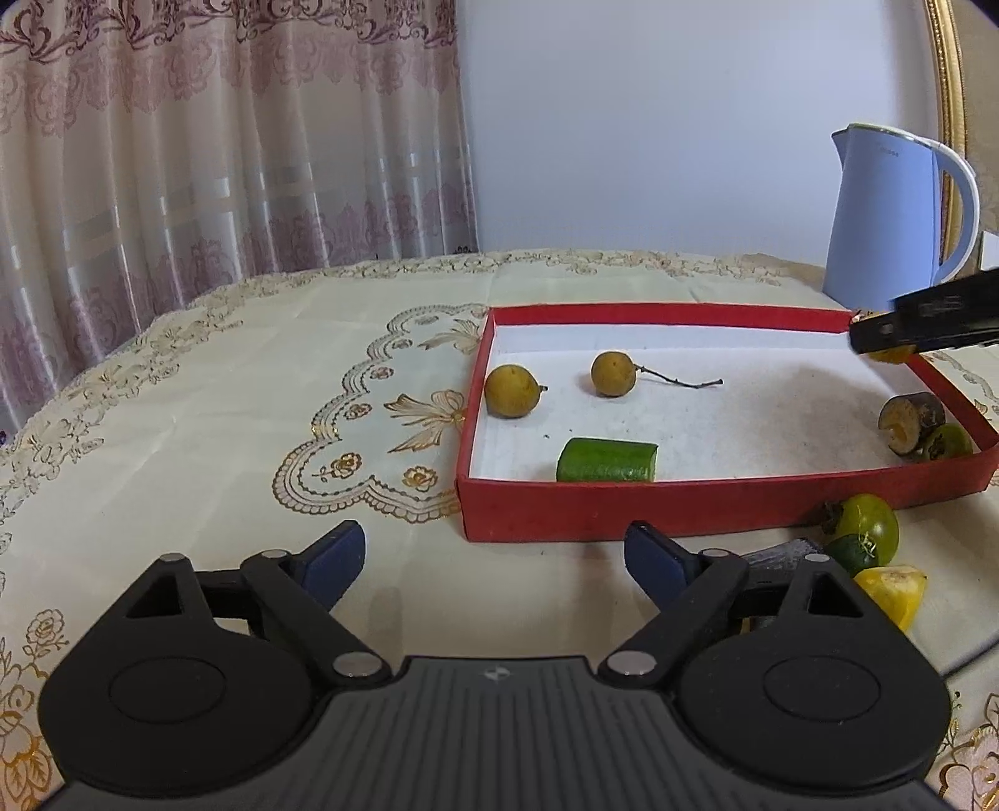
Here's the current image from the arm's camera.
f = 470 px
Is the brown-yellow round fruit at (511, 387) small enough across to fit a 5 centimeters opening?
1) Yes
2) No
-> 1
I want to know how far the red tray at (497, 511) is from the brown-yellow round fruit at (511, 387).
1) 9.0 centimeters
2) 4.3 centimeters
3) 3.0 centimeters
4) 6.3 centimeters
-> 1
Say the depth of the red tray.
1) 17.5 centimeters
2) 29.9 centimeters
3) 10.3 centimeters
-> 1
